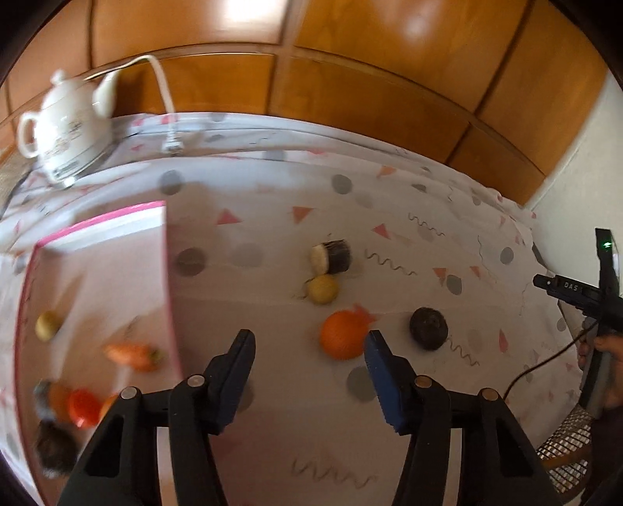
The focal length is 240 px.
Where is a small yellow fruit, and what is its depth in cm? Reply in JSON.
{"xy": [322, 289], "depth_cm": 20.2}
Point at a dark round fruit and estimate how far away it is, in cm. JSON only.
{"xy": [428, 328], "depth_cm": 20.3}
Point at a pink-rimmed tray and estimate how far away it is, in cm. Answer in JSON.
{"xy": [130, 279], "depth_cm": 17.2}
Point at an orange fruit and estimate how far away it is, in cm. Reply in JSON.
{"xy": [343, 335], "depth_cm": 17.0}
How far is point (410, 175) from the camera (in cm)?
33.1
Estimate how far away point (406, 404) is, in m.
0.067
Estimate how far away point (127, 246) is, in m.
0.187
